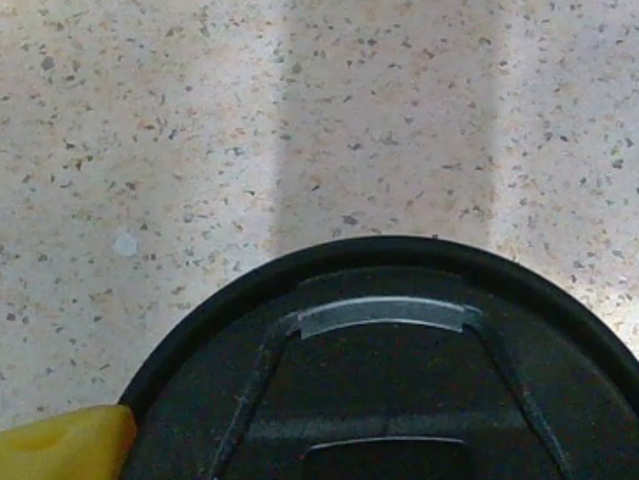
How far from the camera would you say the lid at (386, 461) is?
Answer:
Approx. 86 mm
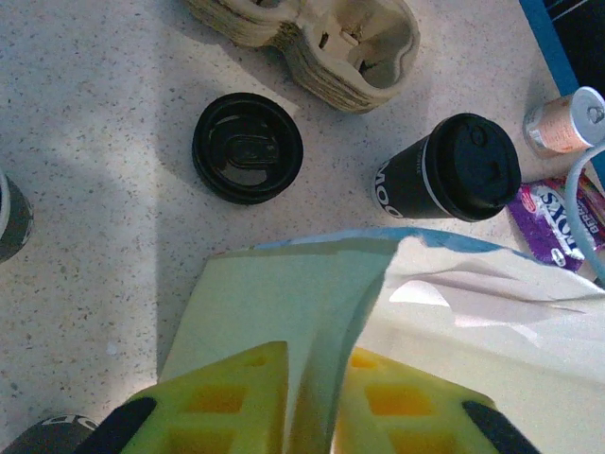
How far from the camera would you say the takeout coffee at (454, 175) is?
Answer:
Approx. 275 mm
